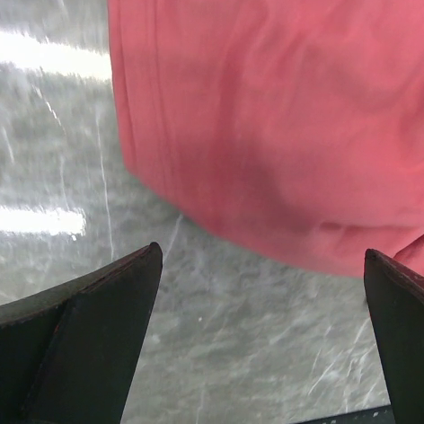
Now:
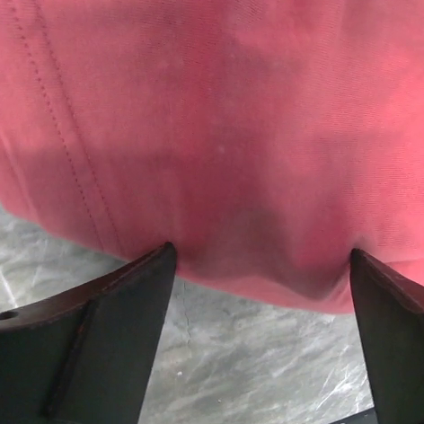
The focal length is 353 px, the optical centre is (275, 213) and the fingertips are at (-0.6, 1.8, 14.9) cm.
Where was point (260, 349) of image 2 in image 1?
[260, 311]
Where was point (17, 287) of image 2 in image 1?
[113, 222]
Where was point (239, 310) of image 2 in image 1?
[245, 270]
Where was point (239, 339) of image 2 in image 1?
[244, 296]
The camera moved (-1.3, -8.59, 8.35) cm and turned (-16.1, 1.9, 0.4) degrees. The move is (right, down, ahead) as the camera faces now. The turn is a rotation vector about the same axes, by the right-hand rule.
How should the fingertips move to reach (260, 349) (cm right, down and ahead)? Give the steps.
Same point in image 1: (260, 311)
Lens distortion: small
Without the rotation = (260, 311) rotated by (16.1, -1.9, -0.4) degrees = (249, 210)
Shift in y = 210 − 349 = -139 px
Pixels from centre = 210 − 213 = -3 px
Depth = (focal length × move down − pixels from centre × move ahead) / shift = (353 × (-8.59) − (-3) × 8.35) / (-139) = (-3032.27 − (-25.05)) / (-139) = -3007.22 / (-139) = 21.6 cm
Right of the camera = (x − centre x) × depth / focal length = (260 − 275) × 21.6 / 353 = -0.9 cm
Down from the camera = (y − centre y) × depth / focal length = (349 − 213) × 21.6 / 353 = 8.3 cm
From the fingertips = (right, down, depth) − fingertips = (-0.9, 8.3, 21.6) − (-0.6, 1.8, 14.9) = (-0.3, 6.5, 6.7) cm
Between the fingers? no
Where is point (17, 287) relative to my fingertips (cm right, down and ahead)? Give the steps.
Same point in image 1: (113, 222)
Lens distortion: small
Without the rotation = (113, 222) rotated by (16.1, -1.9, -0.4) degrees = (93, 121)
Shift in y = 121 − 287 = -166 px
Pixels from centre = 121 − 213 = -92 px
Depth = (focal length × move down − pixels from centre × move ahead) / shift = (353 × (-8.59) − (-92) × 8.35) / (-166) = (-3032.27 − (-768.2)) / (-166) = -2264.07 / (-166) = 13.6 cm
Right of the camera ≈ -10.1 cm
Down from the camera ≈ 2.9 cm
From the fingertips = (right, down, depth) − fingertips = (-10.1, 2.9, 13.6) − (-0.6, 1.8, 14.9) = (-9.5, 1.1, -1.3) cm
Between the fingers? no
